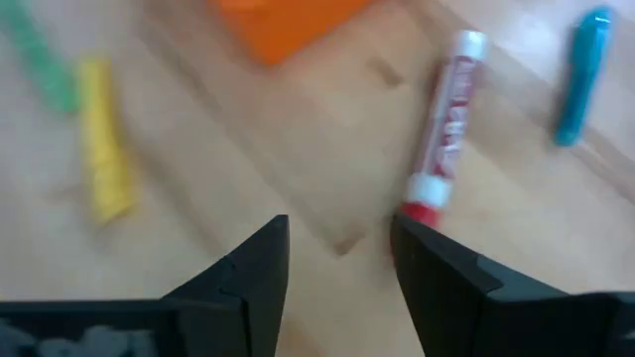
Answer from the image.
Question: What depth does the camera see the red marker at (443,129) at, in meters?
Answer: 0.15 m

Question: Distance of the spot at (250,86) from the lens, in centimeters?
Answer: 17 cm

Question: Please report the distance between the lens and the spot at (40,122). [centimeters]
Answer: 16 cm

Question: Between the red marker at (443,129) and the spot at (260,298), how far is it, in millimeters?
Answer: 117 mm

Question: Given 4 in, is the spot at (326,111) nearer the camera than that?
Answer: nope

